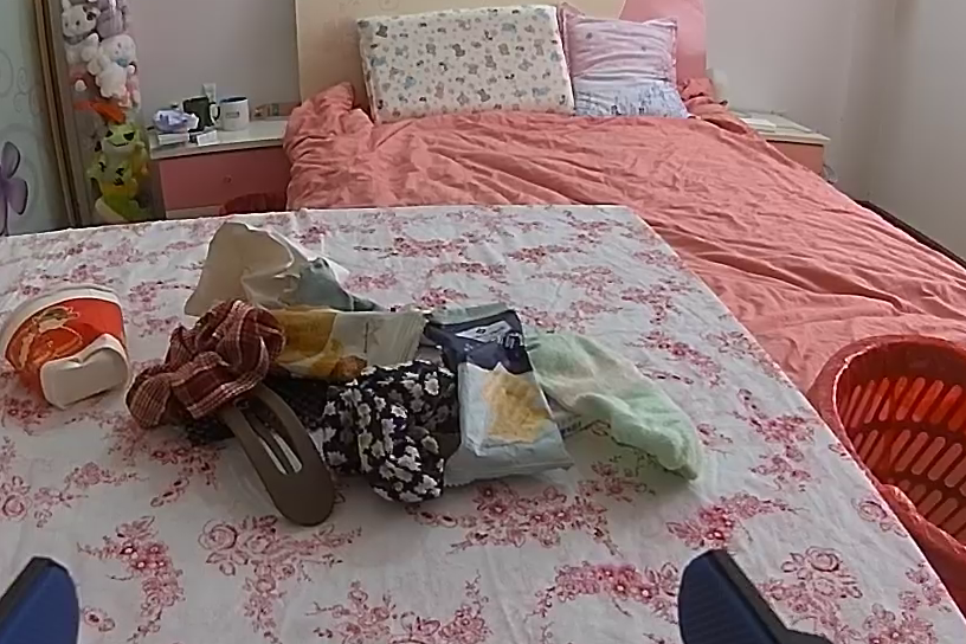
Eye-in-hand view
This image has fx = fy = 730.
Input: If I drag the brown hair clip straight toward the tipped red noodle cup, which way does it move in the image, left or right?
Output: left
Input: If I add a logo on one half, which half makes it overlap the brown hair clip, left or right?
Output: left
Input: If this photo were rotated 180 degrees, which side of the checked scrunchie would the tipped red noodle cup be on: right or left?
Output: right
